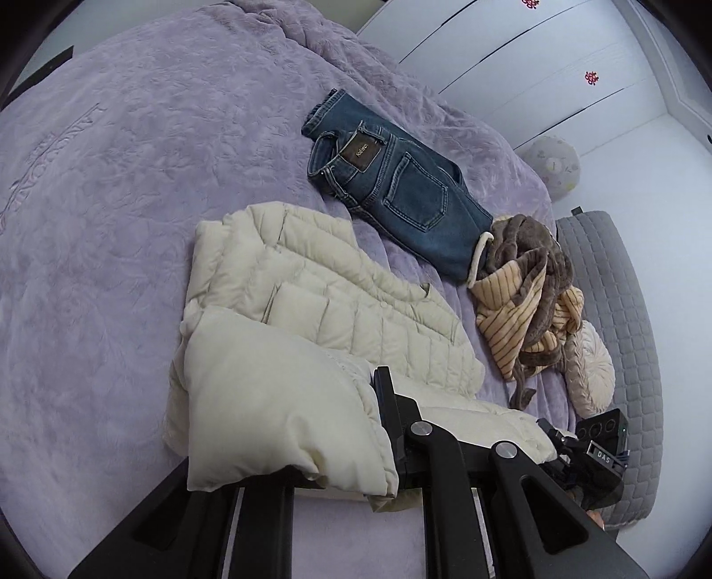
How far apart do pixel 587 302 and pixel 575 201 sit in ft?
3.382

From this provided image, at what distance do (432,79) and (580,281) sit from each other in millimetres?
1605

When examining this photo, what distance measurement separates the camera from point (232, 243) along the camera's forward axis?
25.2 cm

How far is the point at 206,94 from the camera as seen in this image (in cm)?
30.8

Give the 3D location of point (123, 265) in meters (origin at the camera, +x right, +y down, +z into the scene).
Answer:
(-0.241, -0.040, 0.203)

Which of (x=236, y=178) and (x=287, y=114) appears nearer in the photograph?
(x=236, y=178)

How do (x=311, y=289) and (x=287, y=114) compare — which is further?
(x=287, y=114)

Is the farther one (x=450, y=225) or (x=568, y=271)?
(x=568, y=271)

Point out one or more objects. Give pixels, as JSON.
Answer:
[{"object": "lilac bedspread", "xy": [111, 214]}]

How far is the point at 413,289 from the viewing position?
1.393ft

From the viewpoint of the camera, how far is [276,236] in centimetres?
29.3

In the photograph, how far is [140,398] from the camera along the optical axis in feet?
0.610

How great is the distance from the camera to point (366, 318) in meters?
0.325

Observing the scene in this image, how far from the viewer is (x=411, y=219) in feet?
1.562

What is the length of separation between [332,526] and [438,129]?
98.4 cm

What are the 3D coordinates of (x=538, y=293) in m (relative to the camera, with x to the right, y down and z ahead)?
(0.398, -0.023, 0.513)

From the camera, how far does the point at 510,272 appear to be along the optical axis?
0.529 m

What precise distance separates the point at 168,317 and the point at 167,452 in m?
0.134
